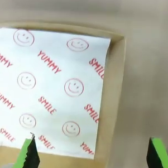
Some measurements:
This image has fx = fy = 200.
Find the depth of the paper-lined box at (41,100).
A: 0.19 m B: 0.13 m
A
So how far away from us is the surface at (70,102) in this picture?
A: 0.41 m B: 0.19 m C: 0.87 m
B
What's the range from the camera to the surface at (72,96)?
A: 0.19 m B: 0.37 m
A
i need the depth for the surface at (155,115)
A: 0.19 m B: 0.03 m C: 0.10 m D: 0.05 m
A
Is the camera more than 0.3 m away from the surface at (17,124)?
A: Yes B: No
B
